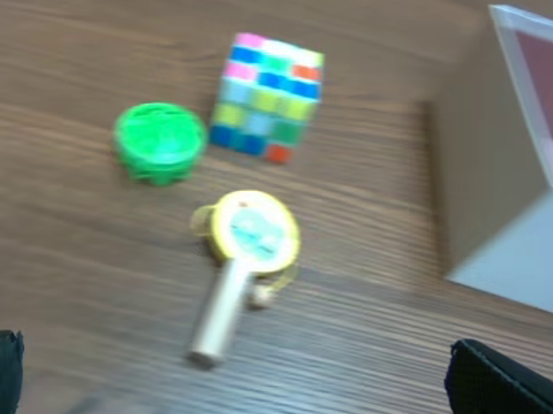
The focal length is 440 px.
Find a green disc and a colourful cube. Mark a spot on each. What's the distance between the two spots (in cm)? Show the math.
Green disc: pixel (159, 128), depth ≈ 26.7 cm
Colourful cube: pixel (269, 94), depth ≈ 26.2 cm
Gap across the image ≈ 7.0 cm
Depth gap = 26.7 − 26.2 = 0.5 cm
Total distance = √(gap across the image² + depth gap²) = √(7.0² + 0.5²) = 7.0 cm
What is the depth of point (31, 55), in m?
0.320
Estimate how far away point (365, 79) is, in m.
0.390
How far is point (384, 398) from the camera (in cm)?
21.6
